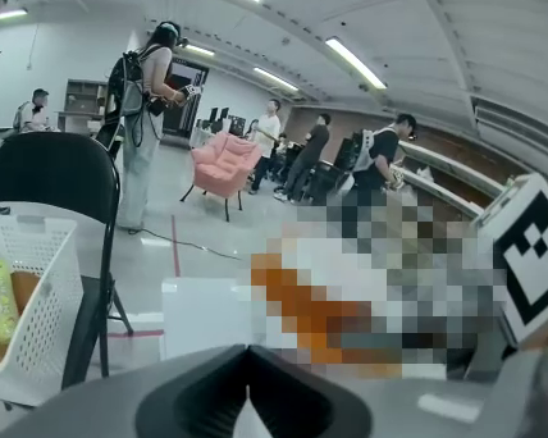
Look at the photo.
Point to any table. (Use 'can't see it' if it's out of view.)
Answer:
(206, 305)
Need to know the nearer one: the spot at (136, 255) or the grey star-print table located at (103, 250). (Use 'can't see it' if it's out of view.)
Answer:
can't see it
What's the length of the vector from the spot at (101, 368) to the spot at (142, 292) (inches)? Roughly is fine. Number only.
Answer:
24
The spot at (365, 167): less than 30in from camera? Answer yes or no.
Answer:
No
